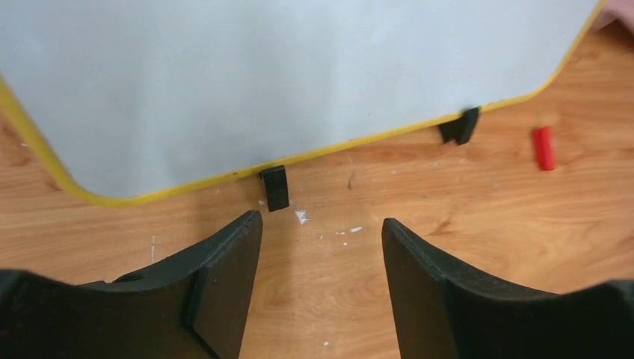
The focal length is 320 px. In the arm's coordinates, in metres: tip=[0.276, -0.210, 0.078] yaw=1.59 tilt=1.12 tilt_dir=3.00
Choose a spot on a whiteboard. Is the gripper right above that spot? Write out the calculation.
Whiteboard: at (168, 95)
Where the gripper would land: (288, 232)
Error right in the picture ~ -0.069 m
Error up in the picture ~ 0.048 m
Picture right, in the arm's axes = (cos(yaw), sin(yaw)) = (cos(1.59), sin(1.59)) = (-0.019, 1.000)
Picture up, in the arm's axes = (-sin(yaw), cos(yaw)) = (-1.000, -0.019)
Move = error right * picture right + error up * picture up = -0.069 * (-0.019, 1.000) + 0.048 * (-1.000, -0.019) = (-0.047, -0.070) m
Target = tip + move = (0.276, -0.210) + (-0.047, -0.070) = (0.229, -0.280) m
Length of the move = sqrt((-0.047)**2 + (-0.070)**2) = 0.084 m
Lined up (within 0.02 m)? 0.084 >= 0.02, so no
